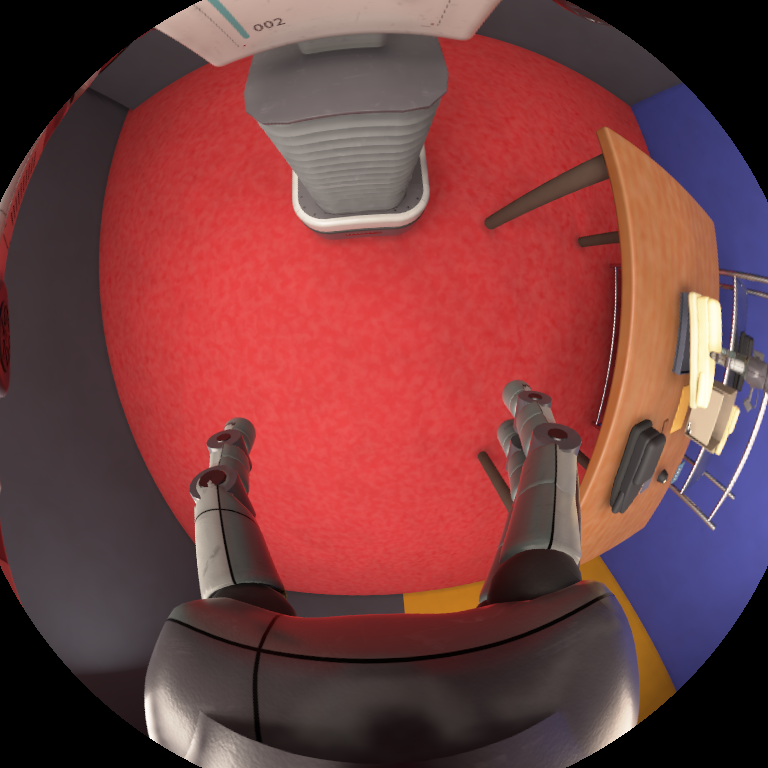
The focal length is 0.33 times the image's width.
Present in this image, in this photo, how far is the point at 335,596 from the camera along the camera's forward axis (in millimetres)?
1854

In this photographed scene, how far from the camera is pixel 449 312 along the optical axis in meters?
1.075

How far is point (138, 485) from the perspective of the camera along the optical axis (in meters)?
1.199

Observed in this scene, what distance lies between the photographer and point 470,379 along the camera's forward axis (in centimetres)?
118.1

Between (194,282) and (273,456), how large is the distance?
40.32 inches

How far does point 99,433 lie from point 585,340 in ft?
10.201

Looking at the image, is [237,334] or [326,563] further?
[326,563]

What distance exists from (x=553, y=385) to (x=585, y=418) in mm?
437

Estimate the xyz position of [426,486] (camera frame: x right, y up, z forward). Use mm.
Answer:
(246, -594, 1389)

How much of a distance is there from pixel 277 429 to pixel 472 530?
1.482 metres

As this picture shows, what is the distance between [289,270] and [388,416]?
0.818 m

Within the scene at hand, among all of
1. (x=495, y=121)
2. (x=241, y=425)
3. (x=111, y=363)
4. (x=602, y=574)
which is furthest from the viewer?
(x=602, y=574)

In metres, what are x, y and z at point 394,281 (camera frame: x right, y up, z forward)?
(0.044, 0.434, 1.025)

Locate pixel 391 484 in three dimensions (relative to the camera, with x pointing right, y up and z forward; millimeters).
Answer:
(42, -569, 1374)

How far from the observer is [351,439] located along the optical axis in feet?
4.155

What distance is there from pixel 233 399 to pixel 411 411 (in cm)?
92.0

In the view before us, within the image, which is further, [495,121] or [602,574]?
[602,574]

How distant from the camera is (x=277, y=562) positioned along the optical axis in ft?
5.478

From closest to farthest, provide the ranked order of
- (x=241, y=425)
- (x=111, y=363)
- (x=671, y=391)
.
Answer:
(x=241, y=425) → (x=671, y=391) → (x=111, y=363)

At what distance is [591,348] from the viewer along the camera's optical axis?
114.3 centimetres

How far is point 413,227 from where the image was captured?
0.947 meters

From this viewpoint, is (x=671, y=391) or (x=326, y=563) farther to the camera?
(x=326, y=563)

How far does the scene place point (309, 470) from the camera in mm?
1328
